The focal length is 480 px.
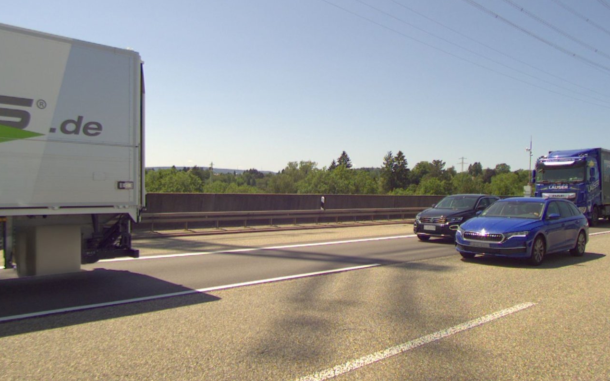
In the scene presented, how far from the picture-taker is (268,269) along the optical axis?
922 centimetres

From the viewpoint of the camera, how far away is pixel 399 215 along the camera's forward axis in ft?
89.7

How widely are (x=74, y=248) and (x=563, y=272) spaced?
8.94 meters

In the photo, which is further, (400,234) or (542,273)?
(400,234)

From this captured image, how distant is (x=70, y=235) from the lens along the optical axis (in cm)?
751

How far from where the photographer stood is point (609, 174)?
25.9 metres

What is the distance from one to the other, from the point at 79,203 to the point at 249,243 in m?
7.42

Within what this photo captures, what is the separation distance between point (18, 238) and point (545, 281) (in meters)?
8.51

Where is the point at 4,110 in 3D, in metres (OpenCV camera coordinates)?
(-4.05, -1.04, 6.25)

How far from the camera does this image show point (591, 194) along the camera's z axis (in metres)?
24.0

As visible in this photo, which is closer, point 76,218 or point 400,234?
point 76,218

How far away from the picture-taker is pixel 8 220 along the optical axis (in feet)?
21.6

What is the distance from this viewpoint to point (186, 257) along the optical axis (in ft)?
35.6

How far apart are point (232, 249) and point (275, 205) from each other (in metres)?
8.65

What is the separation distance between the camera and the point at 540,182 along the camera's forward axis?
2571cm

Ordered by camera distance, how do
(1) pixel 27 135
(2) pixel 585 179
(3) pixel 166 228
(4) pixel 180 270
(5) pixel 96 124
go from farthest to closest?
(2) pixel 585 179 > (3) pixel 166 228 > (4) pixel 180 270 > (5) pixel 96 124 > (1) pixel 27 135

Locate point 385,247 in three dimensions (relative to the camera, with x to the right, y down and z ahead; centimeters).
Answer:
(221, 154, 1336)

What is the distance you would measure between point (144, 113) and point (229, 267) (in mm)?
3493

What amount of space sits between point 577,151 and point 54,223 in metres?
25.0

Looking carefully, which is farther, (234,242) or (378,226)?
(378,226)

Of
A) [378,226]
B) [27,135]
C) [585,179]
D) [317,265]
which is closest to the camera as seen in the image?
[27,135]

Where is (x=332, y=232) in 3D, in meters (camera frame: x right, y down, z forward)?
(1.03, 1.58, 18.62)

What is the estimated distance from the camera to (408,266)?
9.89m
